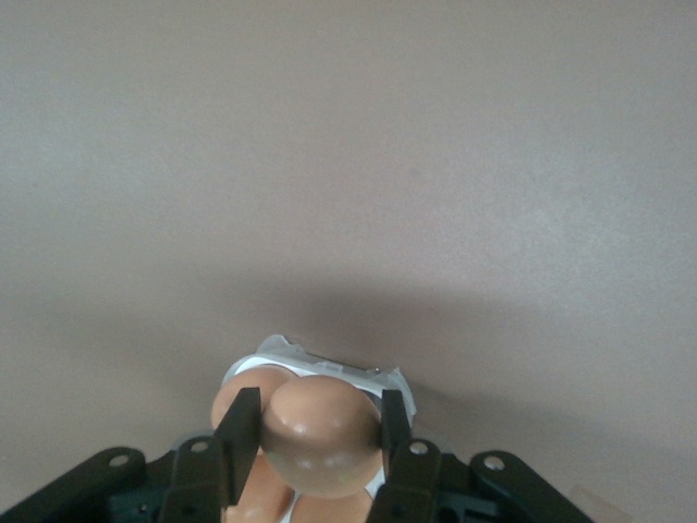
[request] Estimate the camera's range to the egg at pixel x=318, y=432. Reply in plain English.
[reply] Close to 140 mm.
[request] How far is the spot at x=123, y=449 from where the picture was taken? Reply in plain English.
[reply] Roughly 113 mm.
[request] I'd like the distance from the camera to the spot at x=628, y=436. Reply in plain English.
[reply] Approximately 208 mm.
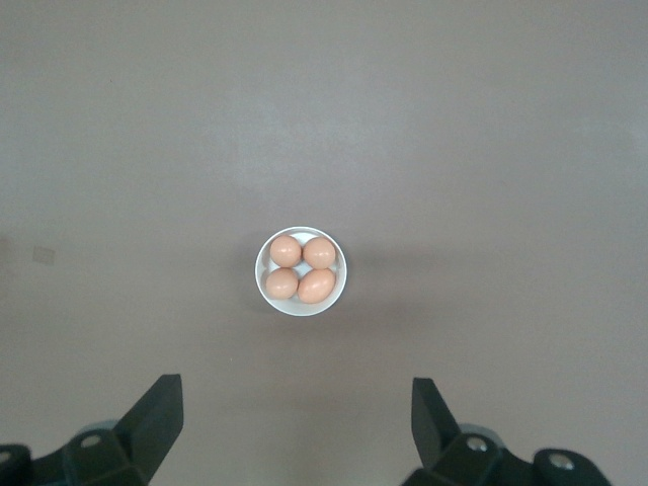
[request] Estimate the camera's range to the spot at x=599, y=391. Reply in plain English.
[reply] Close to 586 mm.
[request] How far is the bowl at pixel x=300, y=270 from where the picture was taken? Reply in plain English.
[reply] Roughly 539 mm.
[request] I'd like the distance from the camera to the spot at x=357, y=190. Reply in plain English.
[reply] Approximately 541 mm.
